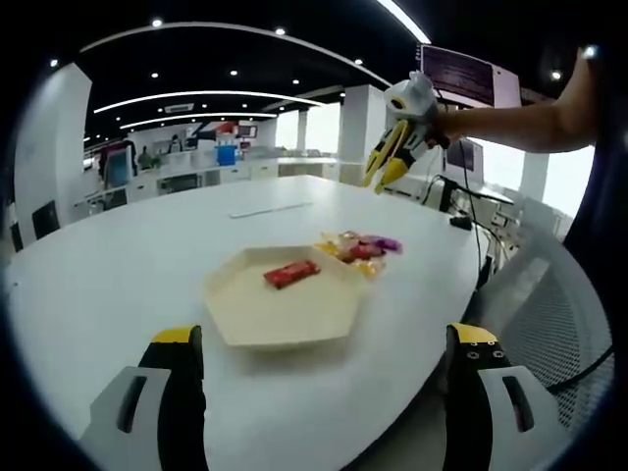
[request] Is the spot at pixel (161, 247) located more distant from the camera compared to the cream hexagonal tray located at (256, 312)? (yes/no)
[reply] Yes.
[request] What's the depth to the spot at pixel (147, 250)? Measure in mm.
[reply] About 348 mm.
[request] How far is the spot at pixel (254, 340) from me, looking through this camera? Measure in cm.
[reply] About 19.9 cm.
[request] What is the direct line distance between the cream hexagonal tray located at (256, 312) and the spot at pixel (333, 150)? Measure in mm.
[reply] About 5466 mm.
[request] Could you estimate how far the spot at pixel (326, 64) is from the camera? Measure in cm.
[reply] About 303.7 cm.
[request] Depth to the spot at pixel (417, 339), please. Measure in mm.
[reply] About 216 mm.
